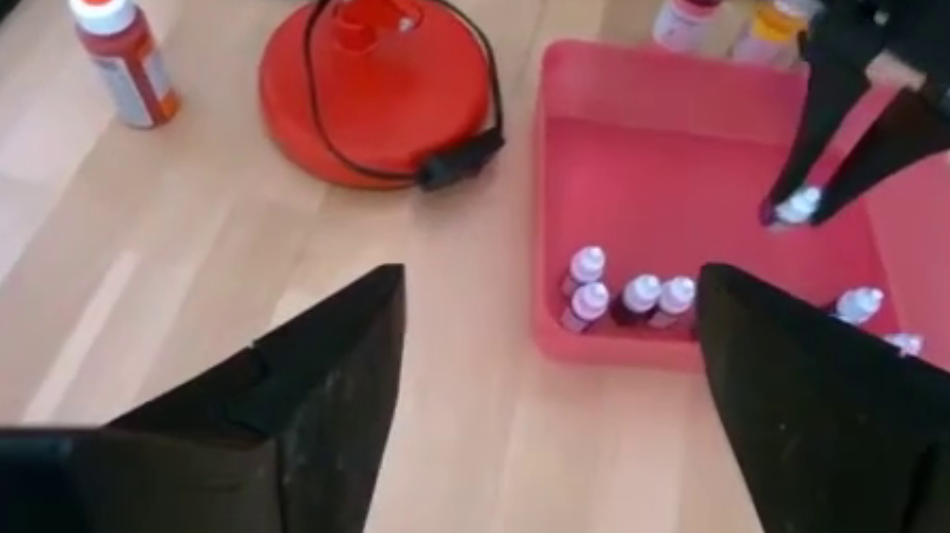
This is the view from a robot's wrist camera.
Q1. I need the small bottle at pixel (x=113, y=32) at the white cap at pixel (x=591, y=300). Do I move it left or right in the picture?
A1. right

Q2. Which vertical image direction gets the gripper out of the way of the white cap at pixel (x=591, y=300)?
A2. up

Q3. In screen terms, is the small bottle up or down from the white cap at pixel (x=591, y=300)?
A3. up

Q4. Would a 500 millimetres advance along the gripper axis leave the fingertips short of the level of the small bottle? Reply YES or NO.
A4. NO

